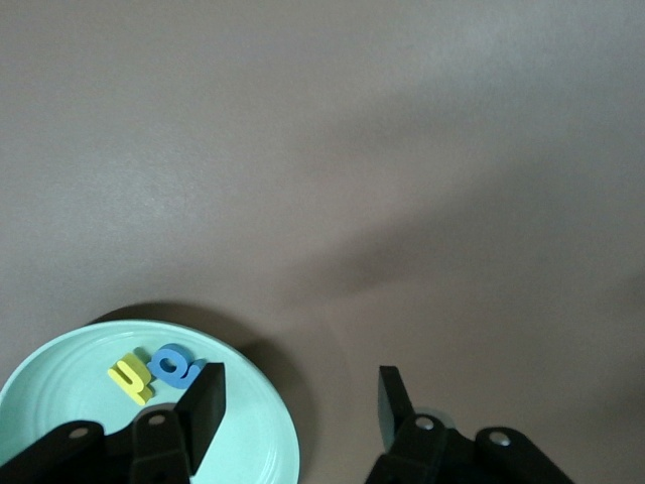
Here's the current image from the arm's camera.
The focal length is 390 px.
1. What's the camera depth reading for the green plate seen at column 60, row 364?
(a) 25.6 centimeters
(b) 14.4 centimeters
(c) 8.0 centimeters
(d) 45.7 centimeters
(a)
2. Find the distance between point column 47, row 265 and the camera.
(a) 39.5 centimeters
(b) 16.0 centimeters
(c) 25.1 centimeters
(c)
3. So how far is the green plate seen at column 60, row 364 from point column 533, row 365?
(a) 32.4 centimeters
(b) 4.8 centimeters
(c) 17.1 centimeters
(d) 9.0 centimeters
(a)
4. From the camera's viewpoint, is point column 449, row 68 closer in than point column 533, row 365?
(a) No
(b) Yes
(b)
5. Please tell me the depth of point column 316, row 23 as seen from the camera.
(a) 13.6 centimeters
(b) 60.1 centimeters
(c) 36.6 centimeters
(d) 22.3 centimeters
(d)
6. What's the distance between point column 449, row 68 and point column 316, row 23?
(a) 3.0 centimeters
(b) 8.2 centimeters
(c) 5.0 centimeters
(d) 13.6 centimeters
(b)
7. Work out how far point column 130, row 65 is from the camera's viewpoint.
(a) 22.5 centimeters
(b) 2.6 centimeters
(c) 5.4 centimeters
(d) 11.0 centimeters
(a)
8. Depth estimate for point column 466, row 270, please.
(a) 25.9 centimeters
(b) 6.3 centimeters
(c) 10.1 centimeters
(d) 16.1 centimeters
(a)
